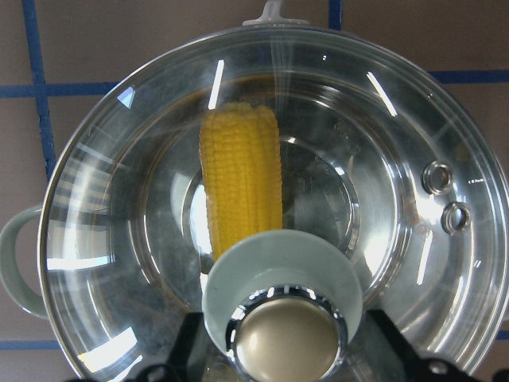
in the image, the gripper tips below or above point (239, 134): below
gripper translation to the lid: 7.9cm to the right, 6.0cm up, 9.2cm forward
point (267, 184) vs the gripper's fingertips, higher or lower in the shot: higher
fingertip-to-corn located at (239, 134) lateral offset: 2.2cm to the left
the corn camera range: 21.1cm
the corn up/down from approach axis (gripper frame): 8.6cm up
